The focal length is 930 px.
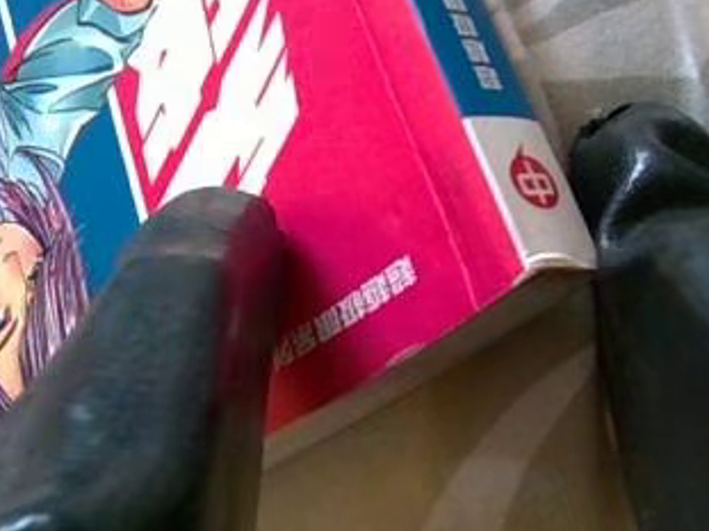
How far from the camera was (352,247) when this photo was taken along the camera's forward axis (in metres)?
0.09

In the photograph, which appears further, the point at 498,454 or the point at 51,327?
the point at 51,327

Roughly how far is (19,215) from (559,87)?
0.322ft

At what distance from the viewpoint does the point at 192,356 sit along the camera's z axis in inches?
2.51

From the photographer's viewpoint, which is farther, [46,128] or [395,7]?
[46,128]

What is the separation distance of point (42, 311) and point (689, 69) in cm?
10.5

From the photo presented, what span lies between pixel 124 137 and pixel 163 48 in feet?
0.05

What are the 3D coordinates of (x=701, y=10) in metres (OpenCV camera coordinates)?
(0.033, -0.025, 0.085)

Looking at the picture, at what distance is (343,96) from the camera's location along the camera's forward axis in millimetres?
96

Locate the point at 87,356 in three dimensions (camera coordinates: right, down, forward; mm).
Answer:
(-18, 6, 64)

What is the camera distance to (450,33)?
91mm

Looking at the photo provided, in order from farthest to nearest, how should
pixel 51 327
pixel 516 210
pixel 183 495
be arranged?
1. pixel 51 327
2. pixel 516 210
3. pixel 183 495

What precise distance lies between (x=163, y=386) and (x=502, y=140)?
0.04 meters

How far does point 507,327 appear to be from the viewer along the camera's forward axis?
0.316 feet

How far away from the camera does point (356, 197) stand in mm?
93

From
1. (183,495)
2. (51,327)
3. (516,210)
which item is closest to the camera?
(183,495)

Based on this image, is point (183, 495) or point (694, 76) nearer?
point (183, 495)

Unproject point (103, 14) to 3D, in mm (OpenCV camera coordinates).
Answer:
(-38, -38, 140)

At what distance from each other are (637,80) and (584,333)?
29mm

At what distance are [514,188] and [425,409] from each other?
3.0 cm

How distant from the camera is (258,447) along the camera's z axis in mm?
85

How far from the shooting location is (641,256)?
79 millimetres

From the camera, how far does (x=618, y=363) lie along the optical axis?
0.09 m
